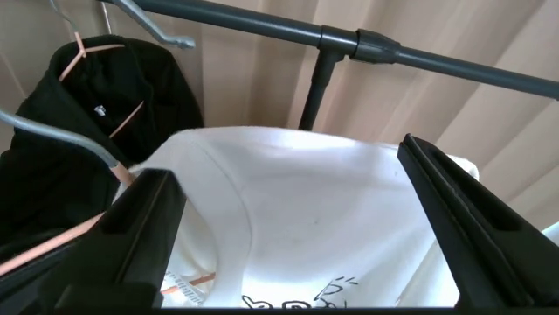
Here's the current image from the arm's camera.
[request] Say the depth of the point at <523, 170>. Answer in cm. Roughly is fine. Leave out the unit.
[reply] 75
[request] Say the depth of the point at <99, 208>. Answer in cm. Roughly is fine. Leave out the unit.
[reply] 41
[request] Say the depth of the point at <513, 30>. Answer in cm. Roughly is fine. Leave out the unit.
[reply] 50
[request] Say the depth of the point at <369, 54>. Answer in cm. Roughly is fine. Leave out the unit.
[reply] 32
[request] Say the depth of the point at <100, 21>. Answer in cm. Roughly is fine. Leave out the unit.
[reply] 55
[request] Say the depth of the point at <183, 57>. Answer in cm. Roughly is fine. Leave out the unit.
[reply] 60
